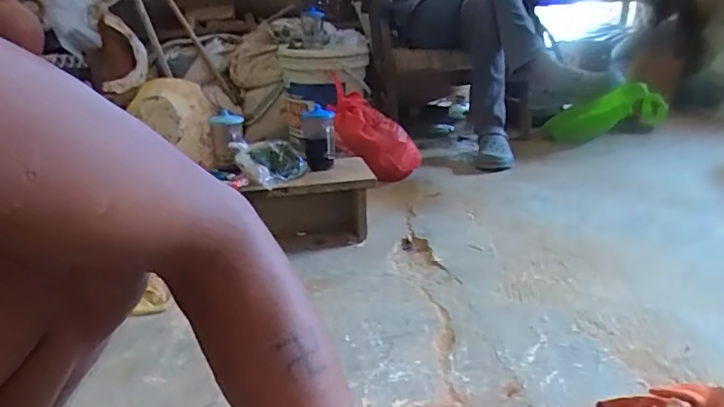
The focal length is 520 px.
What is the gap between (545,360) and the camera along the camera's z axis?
0.773 m

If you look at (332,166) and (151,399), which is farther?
(332,166)

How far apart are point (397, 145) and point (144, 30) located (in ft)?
3.636

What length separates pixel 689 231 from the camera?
114.0cm

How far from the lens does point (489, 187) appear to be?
1468 millimetres

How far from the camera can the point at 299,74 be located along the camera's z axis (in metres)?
1.818

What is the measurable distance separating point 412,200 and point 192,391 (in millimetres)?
775

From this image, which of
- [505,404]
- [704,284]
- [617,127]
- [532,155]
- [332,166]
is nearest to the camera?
[505,404]

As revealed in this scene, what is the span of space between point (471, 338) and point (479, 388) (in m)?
0.120

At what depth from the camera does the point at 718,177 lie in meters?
1.350

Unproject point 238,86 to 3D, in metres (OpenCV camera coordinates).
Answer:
(-0.479, -0.453, 2.026)

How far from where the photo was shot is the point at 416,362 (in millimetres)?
794

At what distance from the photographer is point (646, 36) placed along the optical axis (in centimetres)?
229.4

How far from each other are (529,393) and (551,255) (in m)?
0.429

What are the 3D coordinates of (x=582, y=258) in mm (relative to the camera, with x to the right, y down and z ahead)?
(444, 111, 1055)

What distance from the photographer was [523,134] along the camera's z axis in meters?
1.893

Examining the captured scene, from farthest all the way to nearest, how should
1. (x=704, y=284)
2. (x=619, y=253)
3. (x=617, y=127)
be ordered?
(x=617, y=127)
(x=619, y=253)
(x=704, y=284)

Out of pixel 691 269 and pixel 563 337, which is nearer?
pixel 563 337

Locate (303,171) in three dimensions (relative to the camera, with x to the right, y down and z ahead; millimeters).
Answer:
(-129, -71, 1149)

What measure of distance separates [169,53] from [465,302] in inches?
69.32

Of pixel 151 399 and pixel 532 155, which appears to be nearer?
pixel 151 399

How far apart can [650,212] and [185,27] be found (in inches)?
70.43

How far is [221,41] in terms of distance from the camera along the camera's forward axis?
2.076 meters
